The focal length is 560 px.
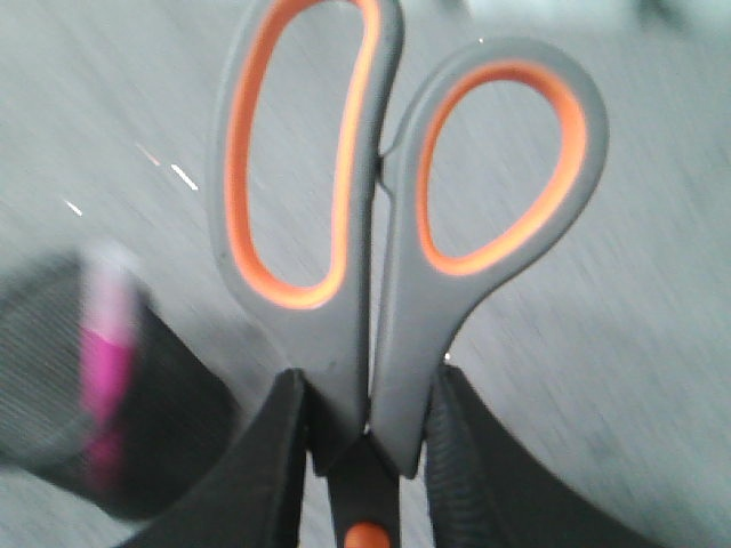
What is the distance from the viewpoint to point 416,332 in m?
0.114

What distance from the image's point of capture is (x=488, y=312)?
0.305m

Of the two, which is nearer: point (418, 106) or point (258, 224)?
point (418, 106)

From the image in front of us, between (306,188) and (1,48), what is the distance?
0.412 metres

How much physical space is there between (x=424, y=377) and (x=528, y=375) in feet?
0.596

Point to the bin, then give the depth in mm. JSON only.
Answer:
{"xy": [104, 389], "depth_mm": 218}

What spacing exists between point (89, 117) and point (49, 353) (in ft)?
0.994

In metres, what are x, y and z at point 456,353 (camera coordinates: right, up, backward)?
(0.045, -0.048, -0.294)

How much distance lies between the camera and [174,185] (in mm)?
410

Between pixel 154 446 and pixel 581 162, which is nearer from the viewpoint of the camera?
pixel 581 162

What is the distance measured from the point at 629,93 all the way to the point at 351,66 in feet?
0.692

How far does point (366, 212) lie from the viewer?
0.378 feet

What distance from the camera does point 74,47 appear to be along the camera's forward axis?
0.547 meters

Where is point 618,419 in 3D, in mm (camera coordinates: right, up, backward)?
(114, -72, -259)

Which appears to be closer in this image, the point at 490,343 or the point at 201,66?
the point at 490,343

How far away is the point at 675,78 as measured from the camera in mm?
390

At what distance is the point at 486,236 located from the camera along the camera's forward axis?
13.26 inches

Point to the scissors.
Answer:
[377,263]

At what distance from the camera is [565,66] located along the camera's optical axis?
116 mm
